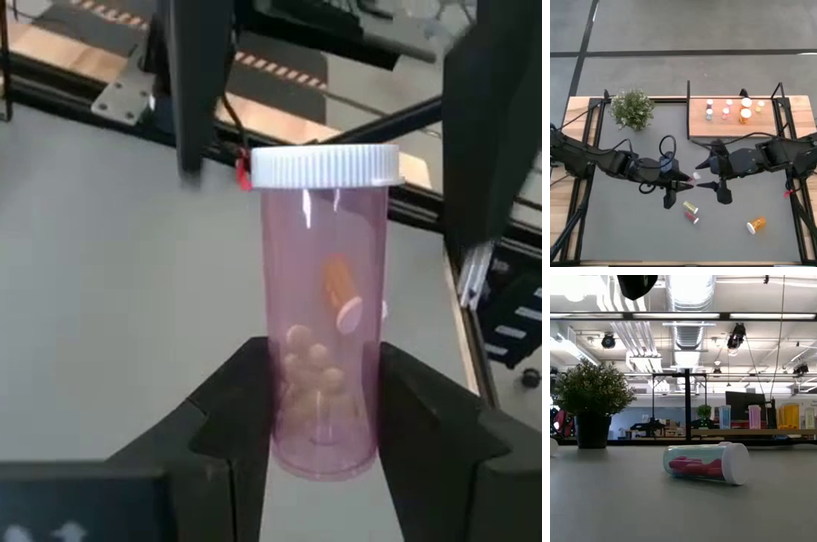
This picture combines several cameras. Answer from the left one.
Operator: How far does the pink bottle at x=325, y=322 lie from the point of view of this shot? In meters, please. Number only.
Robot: 0.090
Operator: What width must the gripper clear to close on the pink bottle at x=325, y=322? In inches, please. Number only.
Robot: 0.9
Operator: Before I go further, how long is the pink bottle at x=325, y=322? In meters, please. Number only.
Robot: 0.063
